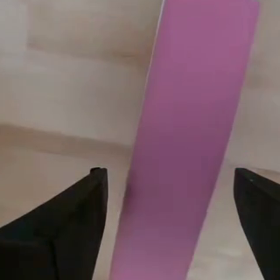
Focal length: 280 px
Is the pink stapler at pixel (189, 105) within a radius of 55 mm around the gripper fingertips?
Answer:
Yes.
